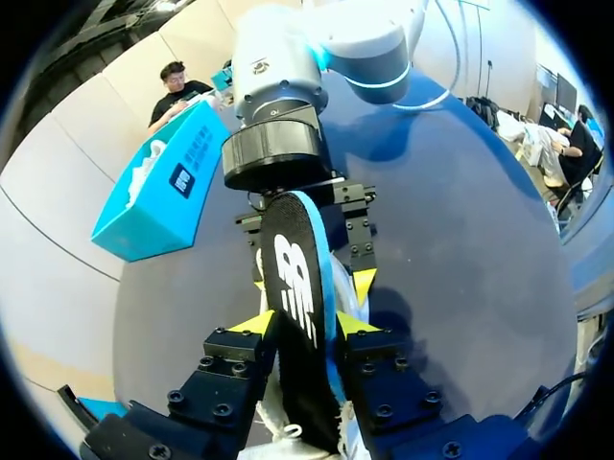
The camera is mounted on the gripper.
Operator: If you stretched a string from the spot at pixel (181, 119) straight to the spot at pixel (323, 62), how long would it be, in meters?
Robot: About 0.465m.
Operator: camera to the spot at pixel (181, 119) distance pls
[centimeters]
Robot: The depth is 43.2cm.
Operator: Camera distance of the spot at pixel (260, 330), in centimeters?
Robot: About 9.3cm from the camera.
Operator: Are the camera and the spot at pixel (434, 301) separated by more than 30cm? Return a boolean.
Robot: false
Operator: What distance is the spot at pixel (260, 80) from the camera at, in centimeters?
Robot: Its depth is about 13.5cm.
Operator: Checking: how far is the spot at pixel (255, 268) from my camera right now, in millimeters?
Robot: Roughly 191mm.
